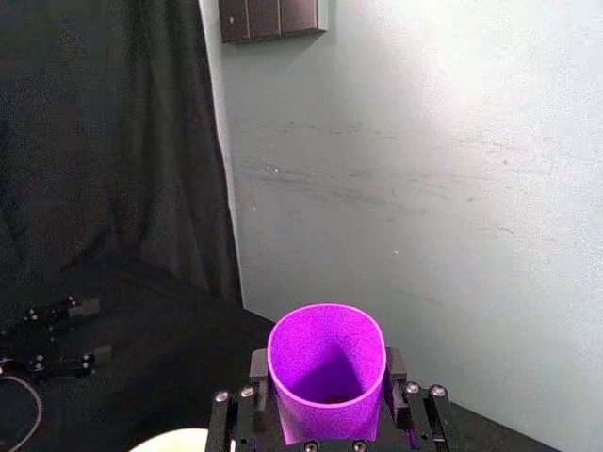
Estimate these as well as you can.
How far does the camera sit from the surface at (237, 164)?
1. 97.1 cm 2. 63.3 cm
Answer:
1
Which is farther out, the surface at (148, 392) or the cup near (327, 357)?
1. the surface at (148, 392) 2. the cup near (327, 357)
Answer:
1
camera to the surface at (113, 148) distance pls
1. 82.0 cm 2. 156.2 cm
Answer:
1
